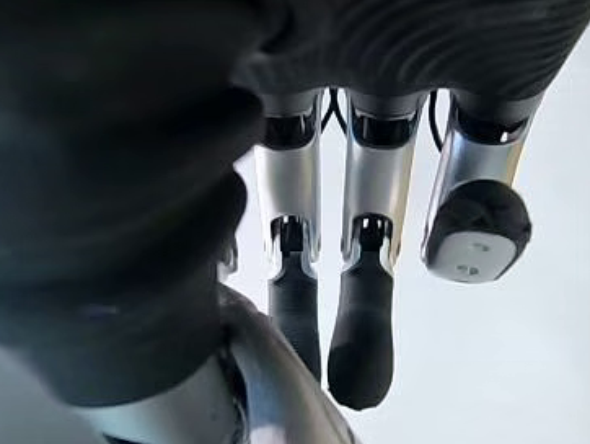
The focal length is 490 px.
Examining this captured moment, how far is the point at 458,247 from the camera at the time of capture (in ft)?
0.393

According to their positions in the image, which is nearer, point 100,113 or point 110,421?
point 100,113

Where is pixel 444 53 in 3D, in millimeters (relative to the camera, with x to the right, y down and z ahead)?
(20, -23, 69)

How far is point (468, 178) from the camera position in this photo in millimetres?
119

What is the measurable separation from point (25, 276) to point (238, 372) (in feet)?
0.129

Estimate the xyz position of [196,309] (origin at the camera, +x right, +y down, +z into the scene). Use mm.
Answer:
(-13, 12, 67)

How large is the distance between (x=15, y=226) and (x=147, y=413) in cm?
3.6

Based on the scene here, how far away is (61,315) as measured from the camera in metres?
0.057

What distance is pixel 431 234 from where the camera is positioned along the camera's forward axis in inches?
4.96

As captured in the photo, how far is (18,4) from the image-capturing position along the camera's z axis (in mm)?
41

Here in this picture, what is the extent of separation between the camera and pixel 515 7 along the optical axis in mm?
62

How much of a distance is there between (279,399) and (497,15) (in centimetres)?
6.1

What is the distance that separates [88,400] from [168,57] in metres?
0.047

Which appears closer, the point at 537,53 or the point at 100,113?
the point at 100,113

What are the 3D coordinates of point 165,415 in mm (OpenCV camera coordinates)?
(-20, 29, 74)

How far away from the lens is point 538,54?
71 millimetres

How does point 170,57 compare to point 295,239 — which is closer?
point 170,57

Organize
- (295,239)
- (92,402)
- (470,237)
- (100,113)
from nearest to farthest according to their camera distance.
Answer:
(100,113) → (92,402) → (470,237) → (295,239)

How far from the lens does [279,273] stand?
139 mm

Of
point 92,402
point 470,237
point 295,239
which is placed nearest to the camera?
point 92,402

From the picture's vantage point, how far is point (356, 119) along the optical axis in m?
0.129

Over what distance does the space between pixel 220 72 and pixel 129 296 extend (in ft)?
0.088
